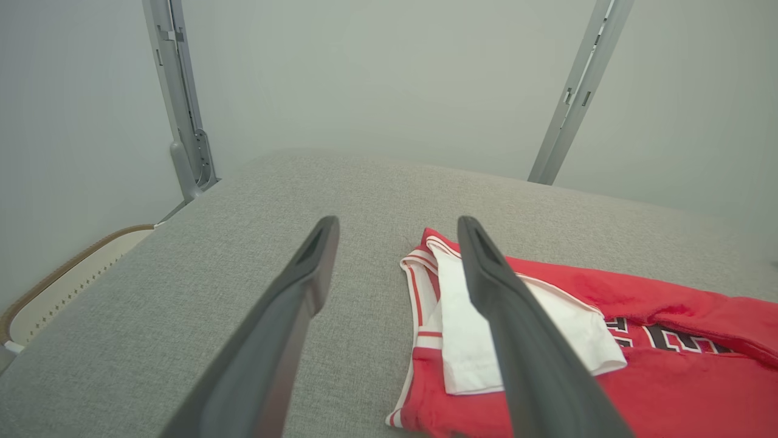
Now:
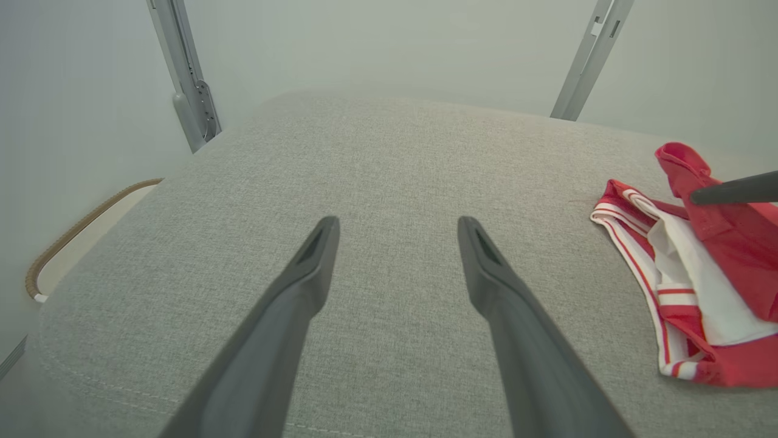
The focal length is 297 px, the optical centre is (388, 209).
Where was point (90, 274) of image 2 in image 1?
[60, 336]
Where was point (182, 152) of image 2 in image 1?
[173, 198]
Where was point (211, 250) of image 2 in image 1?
[179, 316]
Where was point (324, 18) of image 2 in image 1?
[319, 80]
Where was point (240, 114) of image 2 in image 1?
[235, 161]
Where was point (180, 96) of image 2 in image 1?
[177, 144]
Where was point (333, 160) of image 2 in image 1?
[310, 224]
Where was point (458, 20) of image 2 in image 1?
[442, 87]
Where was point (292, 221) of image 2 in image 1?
[261, 289]
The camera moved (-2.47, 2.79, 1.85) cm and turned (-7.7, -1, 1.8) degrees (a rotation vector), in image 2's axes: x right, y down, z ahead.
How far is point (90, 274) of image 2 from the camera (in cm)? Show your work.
Same point in image 1: (60, 336)
Lens distortion: too large to triangulate
Depth by eye ≈ 21.2 cm
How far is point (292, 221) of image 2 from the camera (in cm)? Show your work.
Same point in image 1: (261, 289)
Lens distortion: small
With the camera's turn undone = (261, 289) rotated by (7.7, 1, -1.8) degrees = (272, 251)
Disparity in y = 251 - 221 = 30 px
Pixels from centre = 251 - 209 = 42 px
Depth = (focal length * move down - pixels from centre * move ahead) / disparity = (297 * 2.79 - 42 * 1.85) / 30 = (828.63 - 77.7) / 30 = 750.93 / 30 = 25.0 cm
